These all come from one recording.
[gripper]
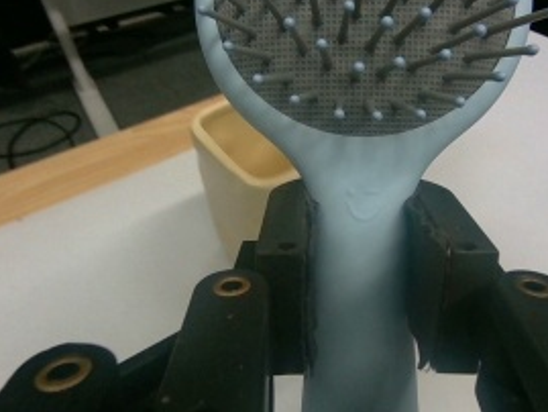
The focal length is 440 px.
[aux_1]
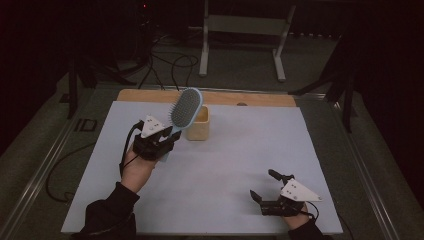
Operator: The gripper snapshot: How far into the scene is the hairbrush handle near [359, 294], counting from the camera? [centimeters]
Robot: 8.9
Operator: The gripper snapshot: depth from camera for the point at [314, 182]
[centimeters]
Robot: 8.8
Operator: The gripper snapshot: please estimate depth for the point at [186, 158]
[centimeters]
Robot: 41.0
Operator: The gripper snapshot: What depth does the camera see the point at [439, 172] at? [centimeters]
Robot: 37.1
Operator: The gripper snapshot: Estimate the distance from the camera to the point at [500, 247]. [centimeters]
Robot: 31.0
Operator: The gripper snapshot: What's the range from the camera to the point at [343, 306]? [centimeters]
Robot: 8.9
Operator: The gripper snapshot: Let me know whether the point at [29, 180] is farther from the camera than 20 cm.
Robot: yes
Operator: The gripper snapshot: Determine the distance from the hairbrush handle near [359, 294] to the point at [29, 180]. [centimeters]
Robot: 42.8
